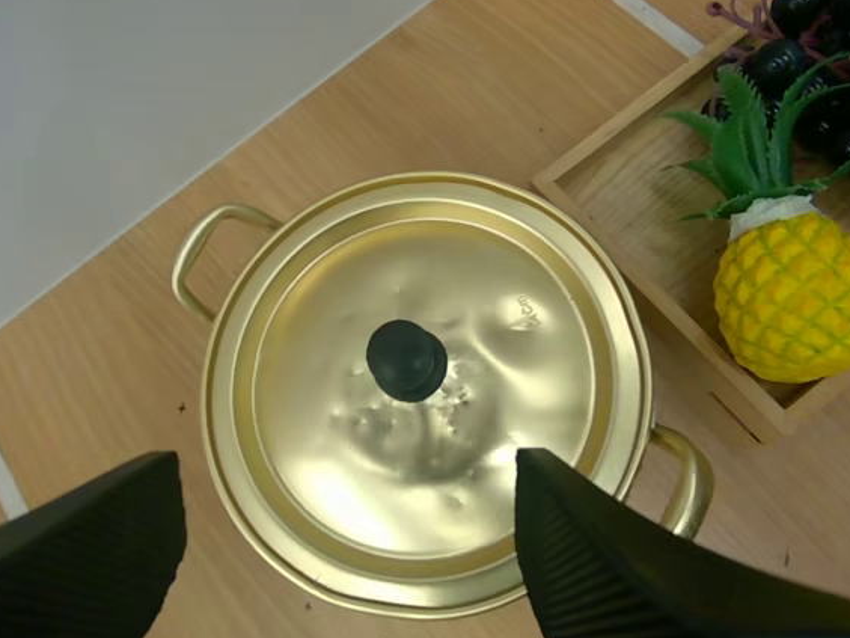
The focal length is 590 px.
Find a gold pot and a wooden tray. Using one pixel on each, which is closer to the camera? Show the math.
Gold pot: at (214, 404), depth ≈ 23.3 cm
Wooden tray: at (626, 193), depth ≈ 29.7 cm
Depths: 23.3 < 29.7
Closer: gold pot
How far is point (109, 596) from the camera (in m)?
0.090
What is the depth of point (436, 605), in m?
0.196
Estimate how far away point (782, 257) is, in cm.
22.1
